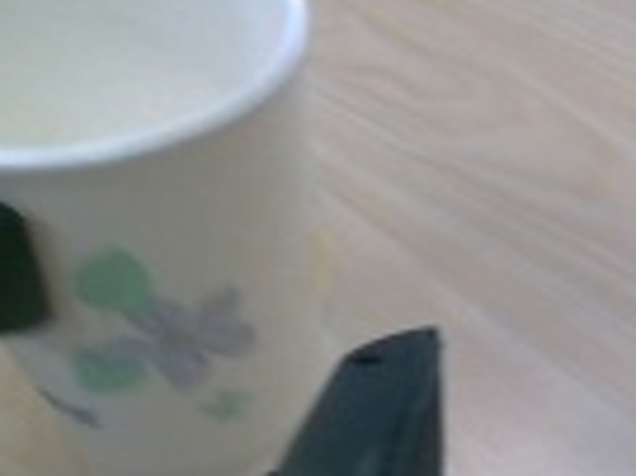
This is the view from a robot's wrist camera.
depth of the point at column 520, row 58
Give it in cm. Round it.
37 cm
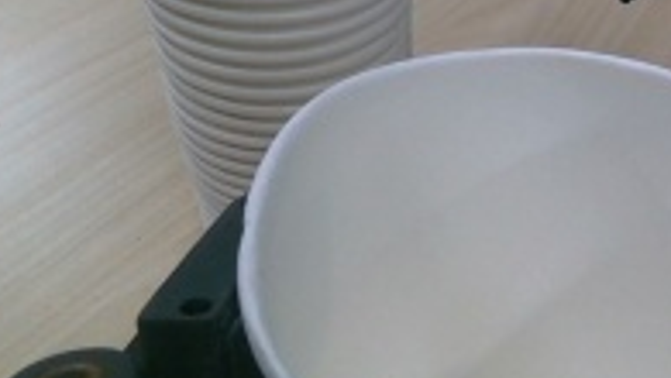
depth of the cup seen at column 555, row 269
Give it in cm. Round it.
10 cm
